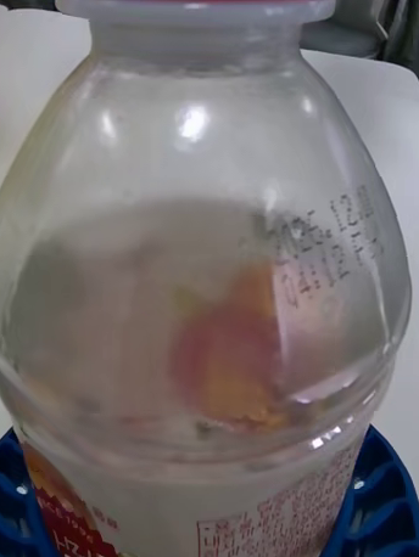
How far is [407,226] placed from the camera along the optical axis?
0.367 metres

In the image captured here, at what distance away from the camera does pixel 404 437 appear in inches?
9.15

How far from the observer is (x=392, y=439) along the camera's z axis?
9.07 inches

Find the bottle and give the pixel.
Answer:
(194, 266)

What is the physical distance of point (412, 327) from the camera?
0.942 ft

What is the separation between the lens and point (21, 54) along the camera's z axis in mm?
544

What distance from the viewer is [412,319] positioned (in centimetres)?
29.3

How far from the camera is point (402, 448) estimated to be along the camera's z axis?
228 mm
